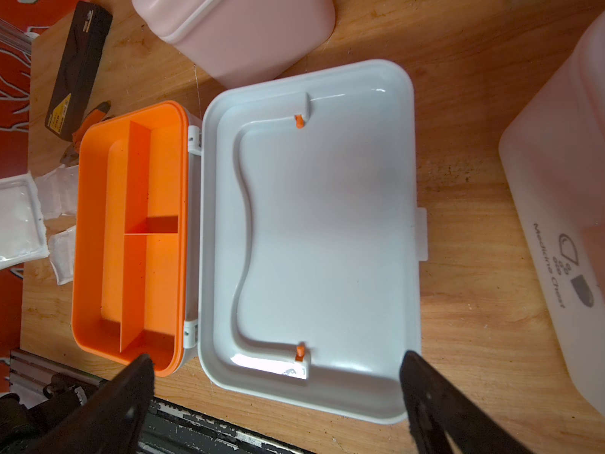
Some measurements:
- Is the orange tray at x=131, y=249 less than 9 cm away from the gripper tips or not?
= no
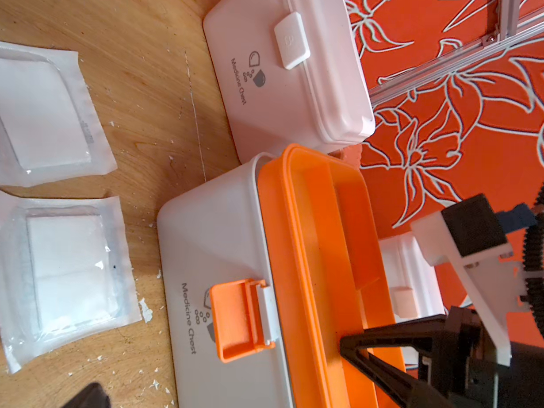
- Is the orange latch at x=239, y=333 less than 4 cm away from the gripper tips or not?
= no
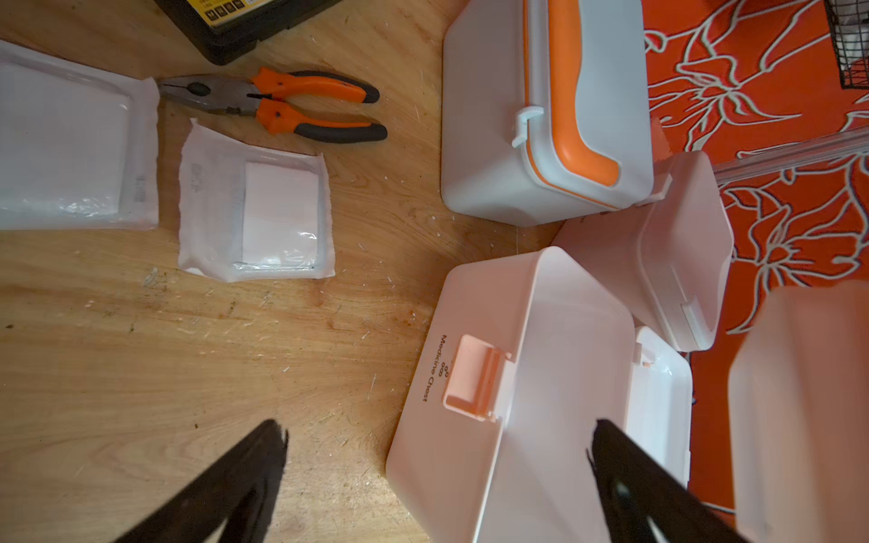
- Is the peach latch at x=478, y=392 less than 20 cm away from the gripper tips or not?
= yes
